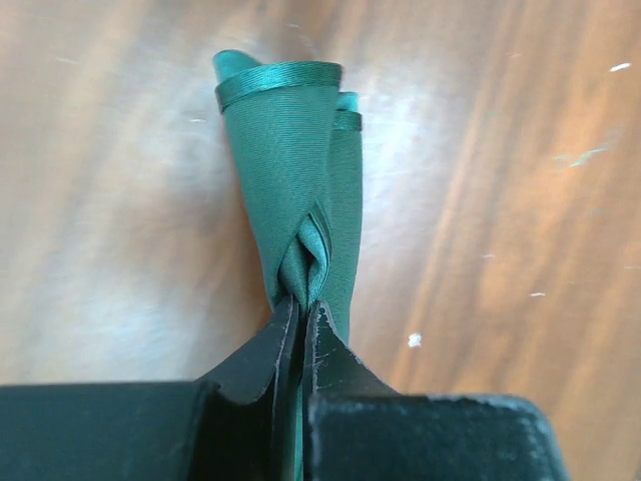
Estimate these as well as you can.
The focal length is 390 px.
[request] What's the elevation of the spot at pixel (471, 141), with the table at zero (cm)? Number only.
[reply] 0.0
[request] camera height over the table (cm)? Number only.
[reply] 20.1
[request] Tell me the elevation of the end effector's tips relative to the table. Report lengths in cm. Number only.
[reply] 6.0
